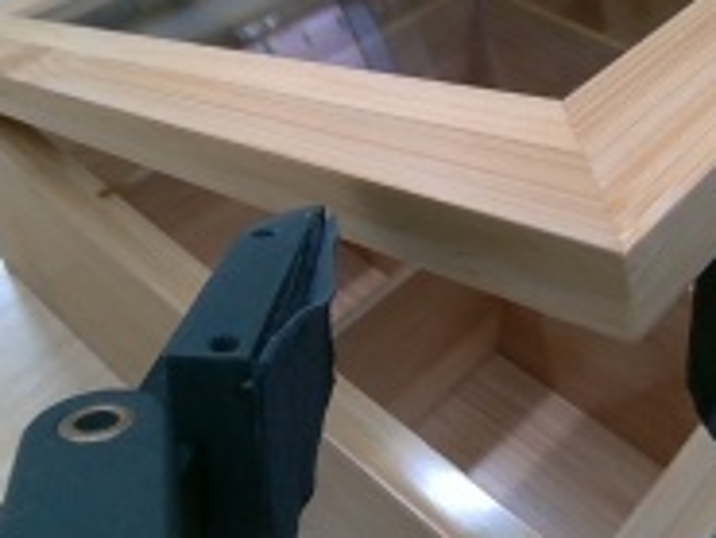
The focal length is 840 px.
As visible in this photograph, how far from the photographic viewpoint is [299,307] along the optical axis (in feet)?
0.268

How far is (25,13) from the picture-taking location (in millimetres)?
251

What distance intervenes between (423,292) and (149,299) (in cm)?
6.2

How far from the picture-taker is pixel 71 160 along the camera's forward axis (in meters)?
0.216

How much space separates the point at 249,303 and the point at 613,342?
0.489 ft

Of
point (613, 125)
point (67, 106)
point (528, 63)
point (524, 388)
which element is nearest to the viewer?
point (613, 125)

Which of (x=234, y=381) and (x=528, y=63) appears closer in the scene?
(x=234, y=381)

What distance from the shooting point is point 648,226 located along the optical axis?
7.9 centimetres

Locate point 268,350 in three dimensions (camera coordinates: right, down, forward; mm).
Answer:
(-7, 7, 73)

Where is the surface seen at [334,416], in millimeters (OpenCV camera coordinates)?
(-4, 28, 161)

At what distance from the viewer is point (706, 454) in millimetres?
149

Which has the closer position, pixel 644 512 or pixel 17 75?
pixel 644 512

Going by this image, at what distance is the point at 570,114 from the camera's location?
99 mm

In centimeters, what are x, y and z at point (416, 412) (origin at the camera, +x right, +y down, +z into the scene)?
(1.6, 3.9, 22.9)

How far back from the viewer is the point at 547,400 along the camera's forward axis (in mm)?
237

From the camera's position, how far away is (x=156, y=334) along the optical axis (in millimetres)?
204

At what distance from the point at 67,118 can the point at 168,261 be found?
3.8 centimetres

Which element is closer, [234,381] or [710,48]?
[234,381]

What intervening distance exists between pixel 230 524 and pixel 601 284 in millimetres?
41

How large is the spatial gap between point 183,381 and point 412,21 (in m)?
0.235

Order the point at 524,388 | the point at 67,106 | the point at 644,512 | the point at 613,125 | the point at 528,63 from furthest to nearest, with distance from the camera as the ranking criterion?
the point at 528,63, the point at 524,388, the point at 67,106, the point at 644,512, the point at 613,125

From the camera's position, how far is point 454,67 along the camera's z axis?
0.275m

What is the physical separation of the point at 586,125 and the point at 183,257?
116 millimetres
